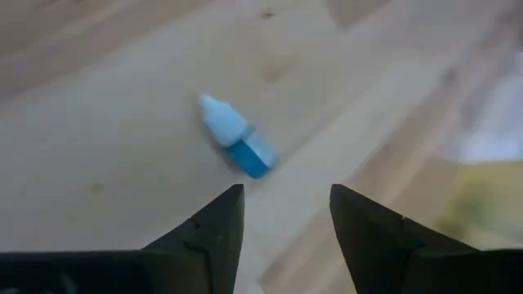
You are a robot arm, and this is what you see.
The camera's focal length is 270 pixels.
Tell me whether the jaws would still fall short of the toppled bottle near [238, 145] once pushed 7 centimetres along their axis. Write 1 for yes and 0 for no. 0
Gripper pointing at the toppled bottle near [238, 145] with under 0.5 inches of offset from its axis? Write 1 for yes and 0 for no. 0
